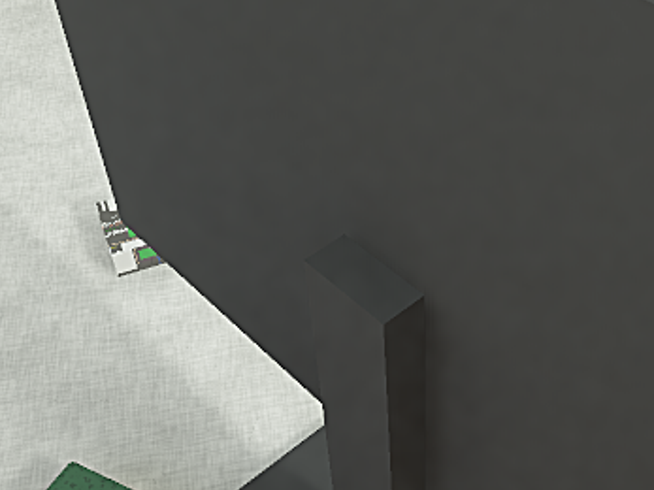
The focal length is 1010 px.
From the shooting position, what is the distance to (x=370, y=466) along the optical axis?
54.4 cm

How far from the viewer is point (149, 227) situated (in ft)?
2.35

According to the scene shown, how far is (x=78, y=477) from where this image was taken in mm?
694

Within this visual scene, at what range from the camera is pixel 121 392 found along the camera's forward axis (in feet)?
2.56

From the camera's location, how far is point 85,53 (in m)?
0.64

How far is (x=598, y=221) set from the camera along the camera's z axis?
334 millimetres

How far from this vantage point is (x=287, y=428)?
0.75 m

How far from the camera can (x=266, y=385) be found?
776 mm

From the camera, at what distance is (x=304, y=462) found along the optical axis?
0.71 m
